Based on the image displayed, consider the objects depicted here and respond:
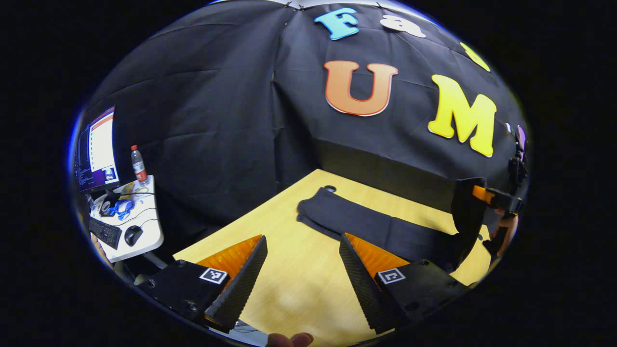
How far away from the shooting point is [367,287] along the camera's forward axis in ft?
0.214

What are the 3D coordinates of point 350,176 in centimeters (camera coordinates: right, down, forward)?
(21.0, -0.4, 72.4)

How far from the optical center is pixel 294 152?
0.830 meters

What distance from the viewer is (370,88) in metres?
0.482

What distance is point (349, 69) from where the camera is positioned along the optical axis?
48.6cm

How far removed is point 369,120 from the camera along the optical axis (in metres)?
0.538

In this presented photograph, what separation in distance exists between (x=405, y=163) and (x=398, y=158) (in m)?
0.034

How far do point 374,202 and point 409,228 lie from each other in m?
0.194

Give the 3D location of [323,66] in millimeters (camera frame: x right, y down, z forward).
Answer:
(77, -587, 540)

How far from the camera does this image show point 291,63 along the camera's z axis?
56.2cm

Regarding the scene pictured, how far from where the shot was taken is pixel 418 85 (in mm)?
361

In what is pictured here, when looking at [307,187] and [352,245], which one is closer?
[352,245]

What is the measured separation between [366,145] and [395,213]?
0.328 m

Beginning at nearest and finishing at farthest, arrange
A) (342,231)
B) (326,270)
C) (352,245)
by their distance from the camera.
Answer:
(352,245) < (326,270) < (342,231)

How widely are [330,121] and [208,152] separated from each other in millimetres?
599

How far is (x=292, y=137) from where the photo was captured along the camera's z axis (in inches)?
30.71

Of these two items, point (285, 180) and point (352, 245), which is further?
point (285, 180)

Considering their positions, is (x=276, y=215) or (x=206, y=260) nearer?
(x=206, y=260)

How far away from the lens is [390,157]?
0.545 metres

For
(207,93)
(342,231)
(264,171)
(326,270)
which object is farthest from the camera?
(264,171)

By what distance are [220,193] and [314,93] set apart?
0.771m

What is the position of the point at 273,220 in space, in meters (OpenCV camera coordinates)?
(-0.104, 0.150, 0.446)

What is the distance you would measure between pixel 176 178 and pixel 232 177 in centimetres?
32.8
